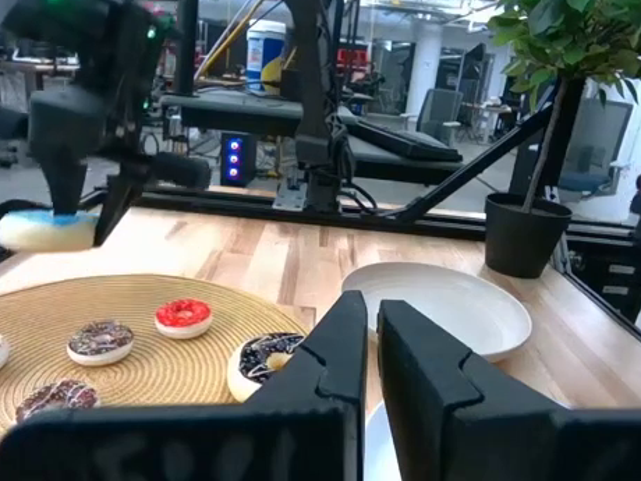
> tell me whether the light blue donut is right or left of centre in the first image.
left
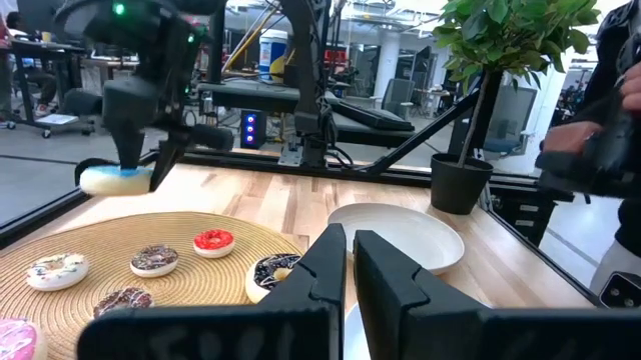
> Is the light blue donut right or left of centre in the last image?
left
